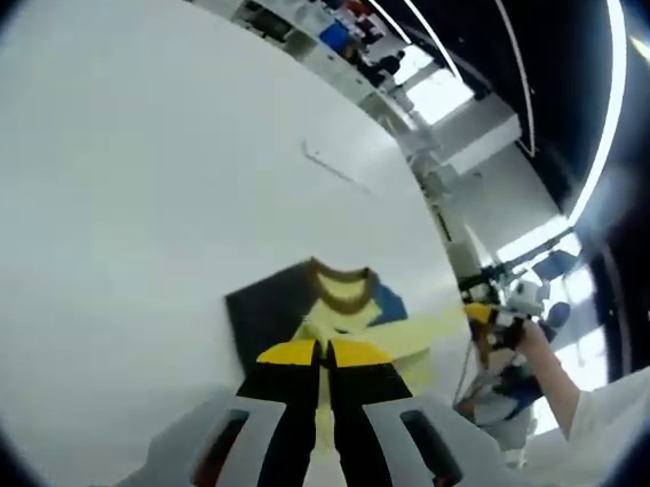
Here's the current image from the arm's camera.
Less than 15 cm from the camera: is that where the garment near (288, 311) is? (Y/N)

N.

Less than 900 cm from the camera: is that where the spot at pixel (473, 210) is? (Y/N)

Y.

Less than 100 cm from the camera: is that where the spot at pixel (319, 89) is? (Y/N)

Y.

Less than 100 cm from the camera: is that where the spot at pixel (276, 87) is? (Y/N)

Y.

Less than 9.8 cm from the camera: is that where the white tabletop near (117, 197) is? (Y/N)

N.

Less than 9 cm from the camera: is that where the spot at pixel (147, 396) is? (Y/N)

N.

